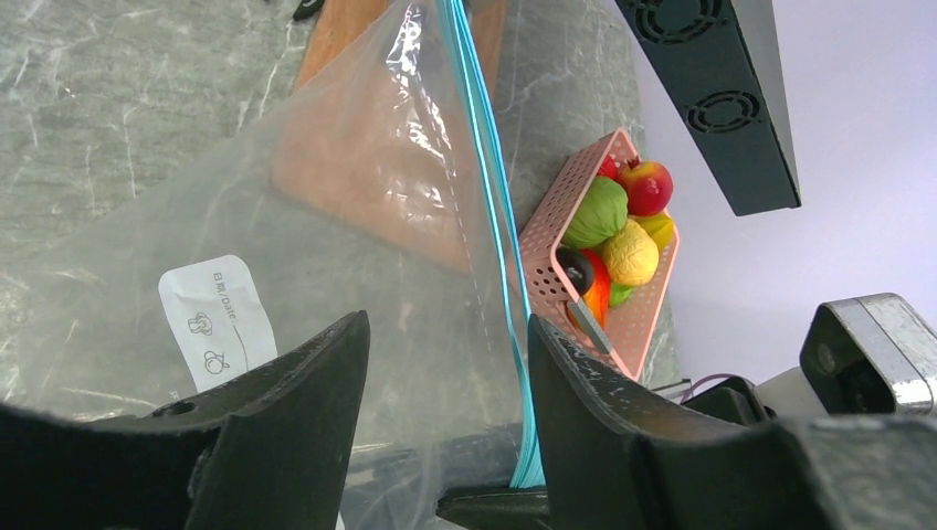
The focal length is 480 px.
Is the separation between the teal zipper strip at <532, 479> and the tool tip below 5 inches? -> Yes.
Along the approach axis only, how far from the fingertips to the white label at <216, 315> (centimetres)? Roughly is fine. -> 10 centimetres.
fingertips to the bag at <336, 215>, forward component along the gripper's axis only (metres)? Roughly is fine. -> 0.21 metres.
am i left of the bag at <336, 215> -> No.
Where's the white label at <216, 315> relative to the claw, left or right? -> Left.
